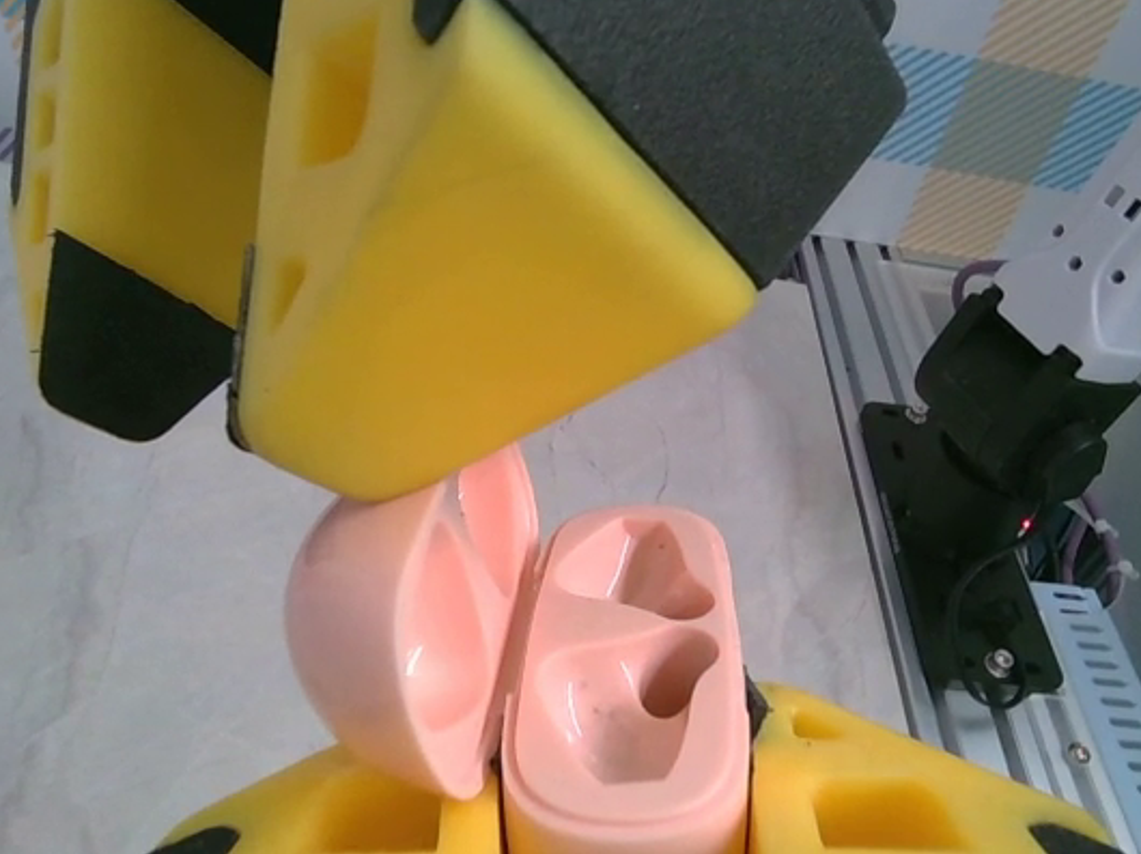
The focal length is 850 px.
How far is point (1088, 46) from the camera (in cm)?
60.8
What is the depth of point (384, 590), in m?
0.06
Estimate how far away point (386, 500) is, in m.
0.07
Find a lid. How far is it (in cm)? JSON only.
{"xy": [405, 586], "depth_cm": 6.2}
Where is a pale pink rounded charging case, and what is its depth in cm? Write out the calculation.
Position in the image: (433, 635)
Edges: (306, 689), (743, 689)
Size in the image = 743 - 306 = 437 px
Actual size: about 3.5 cm
Depth = focal length * actual size / size in the image = 850 * 3.5 / 437 = 6.8 cm
